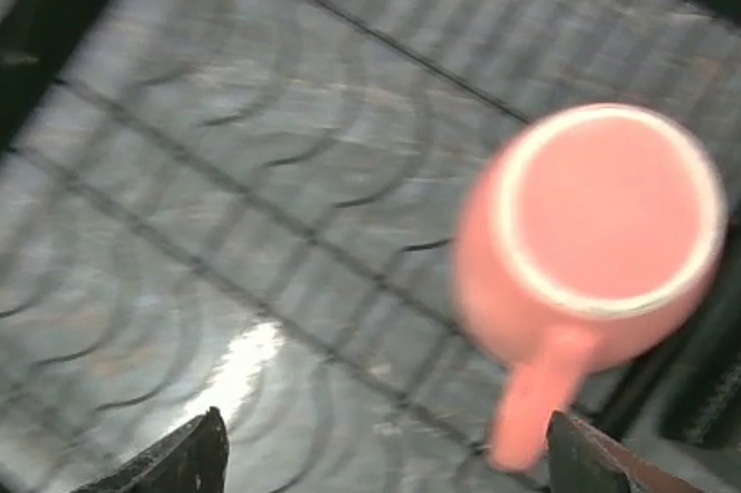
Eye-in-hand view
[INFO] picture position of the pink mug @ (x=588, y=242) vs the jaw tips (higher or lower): higher
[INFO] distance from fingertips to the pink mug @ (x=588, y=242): 0.08 m
